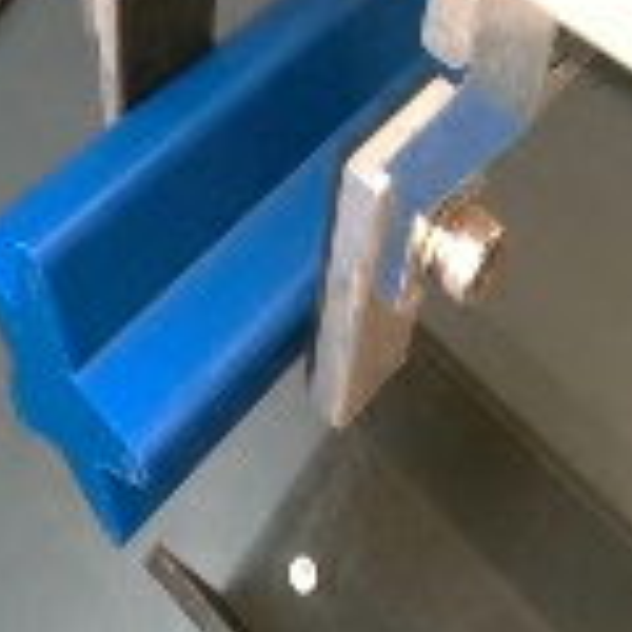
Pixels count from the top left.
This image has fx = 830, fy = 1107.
Question: Quick one: depth of the surface at (560, 492)? Round it. Say it as you would aloud.
Answer: Twenty-seven centimetres.

Question: Quick one: depth of the surface at (534, 308)? Round it. Say it as you would aloud.
Answer: Thirty-three centimetres.

Question: Quick one: depth of the surface at (545, 376)? Round it. Say it as you would aloud.
Answer: Thirty-two centimetres.

Question: Quick one: depth of the surface at (76, 339)? Round it. Say it as you would aloud.
Answer: Twelve centimetres.

Question: Quick one: depth of the surface at (123, 376)? Round it. Say it as you would aloud.
Answer: Twelve centimetres.

Question: Quick one: depth of the surface at (466, 192)? Round it. Say it as you would aloud.
Answer: Twelve centimetres.

Question: What's the depth to the surface at (155, 81)? Round it. Say it as you would aloud.
Answer: Fifteen centimetres.

